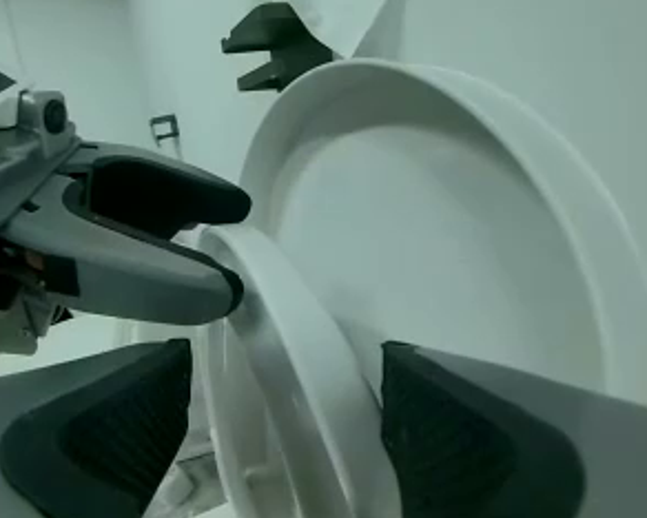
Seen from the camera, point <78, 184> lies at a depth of 13 cm.
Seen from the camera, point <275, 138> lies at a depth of 25 cm.
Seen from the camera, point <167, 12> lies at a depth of 98 cm.
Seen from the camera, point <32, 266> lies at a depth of 11 cm.
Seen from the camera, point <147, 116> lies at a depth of 210 cm.
